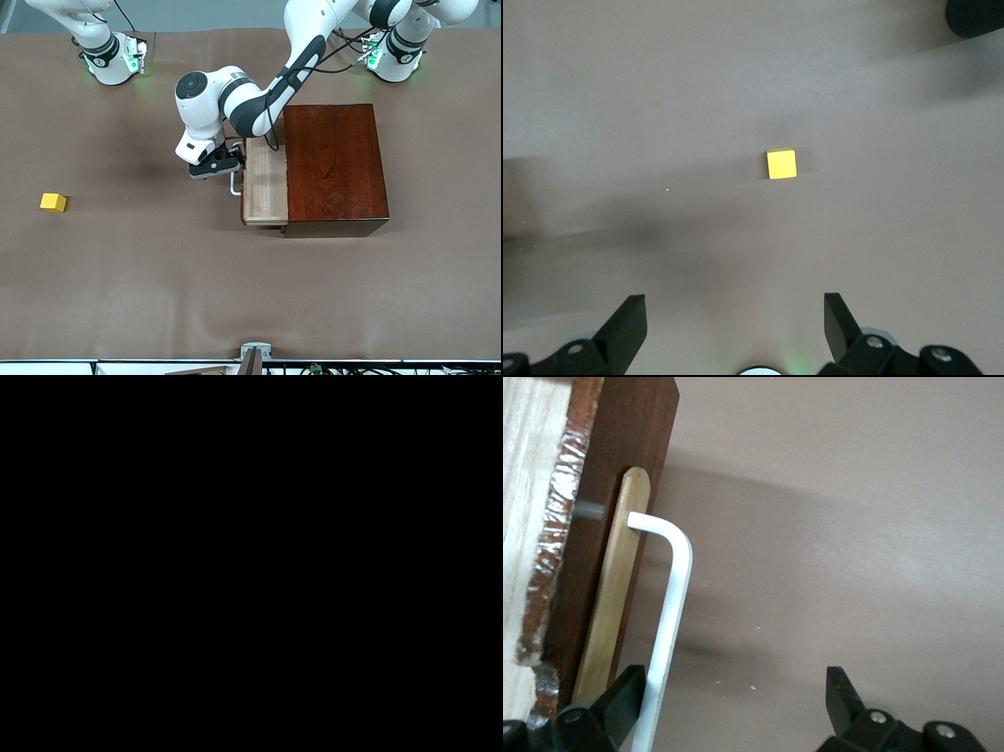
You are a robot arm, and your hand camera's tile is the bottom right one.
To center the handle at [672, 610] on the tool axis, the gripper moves 0.03 metres left and 0.05 metres up.
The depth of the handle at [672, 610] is 0.14 metres.
